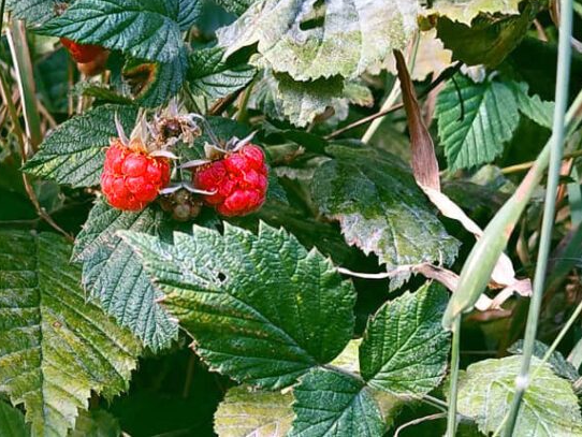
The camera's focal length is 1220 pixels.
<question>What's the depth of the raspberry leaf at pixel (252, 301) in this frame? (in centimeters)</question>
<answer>approx. 27.0 cm</answer>
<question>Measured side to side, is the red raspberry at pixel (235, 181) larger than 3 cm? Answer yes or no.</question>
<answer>no</answer>
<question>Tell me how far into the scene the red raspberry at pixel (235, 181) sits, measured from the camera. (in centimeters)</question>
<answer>approx. 28.4 cm</answer>
